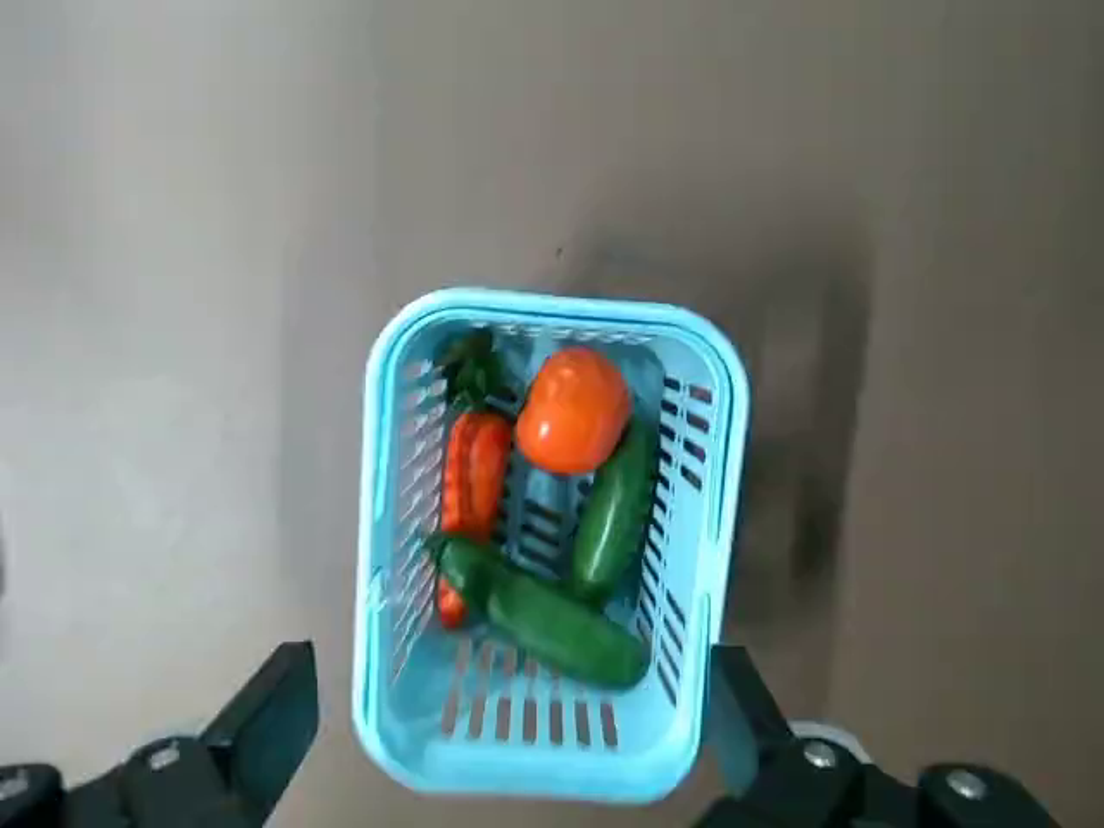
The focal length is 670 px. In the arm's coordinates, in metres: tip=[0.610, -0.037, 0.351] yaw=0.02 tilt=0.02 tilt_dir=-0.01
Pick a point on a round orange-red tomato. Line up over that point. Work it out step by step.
Round orange-red tomato: at (573, 409)
Spot straight below the gripper: (535, 452)
Offset right in the image ~ 0.025 m
Offset up in the image ~ 0.028 m
Image right, in the arm's axes = (cos(yaw), sin(yaw)) = (cos(0.02), sin(0.02)) = (1.000, 0.020)
Image up, in the arm's axes = (-sin(yaw), cos(yaw)) = (-0.020, 1.000)
Move = offset right * image right + offset up * image up = 0.025 * (1.000, 0.020) + 0.028 * (-0.020, 1.000) = (0.024, 0.029) m
Target = tip + move = (0.610, -0.037) + (0.024, 0.029) = (0.634, -0.008) m
Distance to move = sqrt(0.024**2 + 0.029**2) = 0.038 m
Already lined up (within 0.02 m)? 0.038 >= 0.02, so no
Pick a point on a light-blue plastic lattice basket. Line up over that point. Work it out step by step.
Light-blue plastic lattice basket: at (390, 570)
Spot straight below the gripper: (535, 452)
Offset right in the image ~ -0.081 m
Offset up in the image ~ -0.056 m
Image right, in the arm's axes = (cos(yaw), sin(yaw)) = (cos(0.02), sin(0.02)) = (1.000, 0.020)
Image up, in the arm's axes = (-sin(yaw), cos(yaw)) = (-0.020, 1.000)
Move = offset right * image right + offset up * image up = -0.081 * (1.000, 0.020) + (-0.056) * (-0.020, 1.000) = (-0.080, -0.058) m
Target = tip + move = (0.610, -0.037) + (-0.080, -0.058) = (0.530, -0.095) m
Distance to move = sqrt((-0.080)**2 + (-0.058)**2) = 0.099 m
Already lined up (within 0.02 m)? 0.099 >= 0.02, so no
